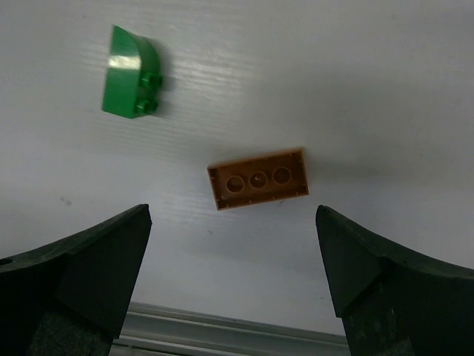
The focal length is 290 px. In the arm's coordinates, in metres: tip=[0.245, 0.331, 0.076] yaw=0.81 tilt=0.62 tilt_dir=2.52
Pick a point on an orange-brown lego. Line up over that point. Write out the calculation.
Orange-brown lego: at (270, 177)
Spot straight below the gripper: (243, 184)
Error right in the image ≈ 0.019 m
Error up in the image ≈ 0.005 m
Image right, in the arm's axes = (cos(yaw), sin(yaw)) = (cos(0.81), sin(0.81)) = (0.689, 0.724)
Image up, in the arm's axes = (-sin(yaw), cos(yaw)) = (-0.724, 0.689)
Move = error right × image right + error up × image up = 0.019 × (0.689, 0.724) + 0.005 × (-0.724, 0.689) = (0.009, 0.017) m
Goal = tip + move = (0.245, 0.331) + (0.009, 0.017) = (0.254, 0.348) m
Distance to move = √(0.009² + 0.017²) = 0.019 m
Already lined up (within 0.02 m)? 0.019 < 0.02, so yes
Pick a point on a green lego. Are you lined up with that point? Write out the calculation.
Green lego: at (134, 78)
Spot straight below the gripper: (243, 184)
Error right in the image ≈ -0.058 m
Error up in the image ≈ 0.069 m
Image right, in the arm's axes = (cos(yaw), sin(yaw)) = (cos(0.81), sin(0.81)) = (0.689, 0.724)
Image up, in the arm's axes = (-sin(yaw), cos(yaw)) = (-0.724, 0.689)
Move = error right × image right + error up × image up = -0.058 × (0.689, 0.724) + 0.069 × (-0.724, 0.689) = (-0.090, 0.006) m
Goal = tip + move = (0.245, 0.331) + (-0.090, 0.006) = (0.155, 0.337) m
Distance to move = √((-0.090)² + 0.006²) = 0.090 m
Lined up (within 0.02 m)? 0.090 ≥ 0.02, so no
